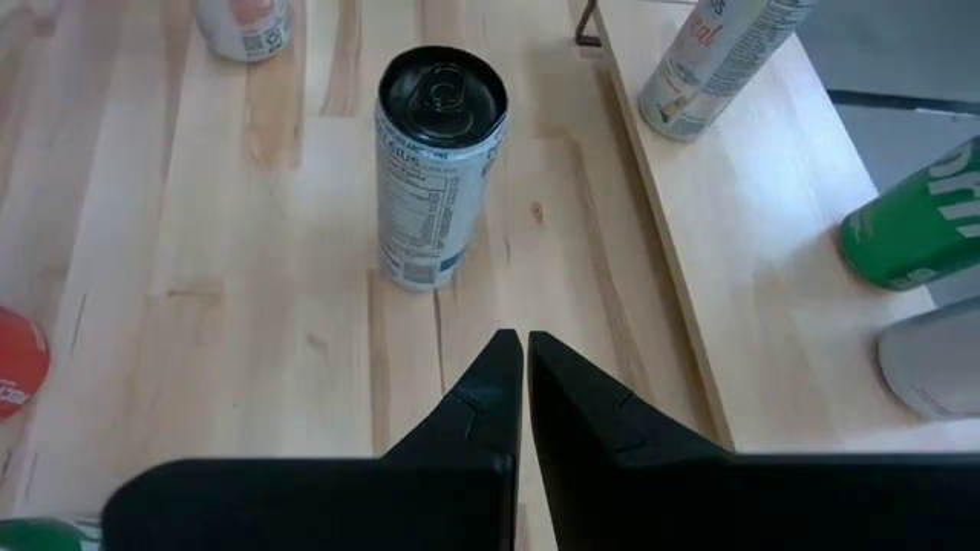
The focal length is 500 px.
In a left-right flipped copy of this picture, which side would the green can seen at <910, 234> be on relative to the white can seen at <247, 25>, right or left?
left
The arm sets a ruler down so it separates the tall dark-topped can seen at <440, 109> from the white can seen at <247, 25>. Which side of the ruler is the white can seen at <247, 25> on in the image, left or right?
left
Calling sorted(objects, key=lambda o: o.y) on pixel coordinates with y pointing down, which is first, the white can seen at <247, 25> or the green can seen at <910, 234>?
the white can
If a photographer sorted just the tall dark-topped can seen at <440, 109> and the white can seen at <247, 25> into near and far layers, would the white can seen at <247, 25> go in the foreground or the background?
the background
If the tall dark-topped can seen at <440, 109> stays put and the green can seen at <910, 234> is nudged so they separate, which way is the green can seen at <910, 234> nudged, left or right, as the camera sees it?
right
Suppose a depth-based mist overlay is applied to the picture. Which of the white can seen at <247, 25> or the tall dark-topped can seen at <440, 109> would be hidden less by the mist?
the tall dark-topped can
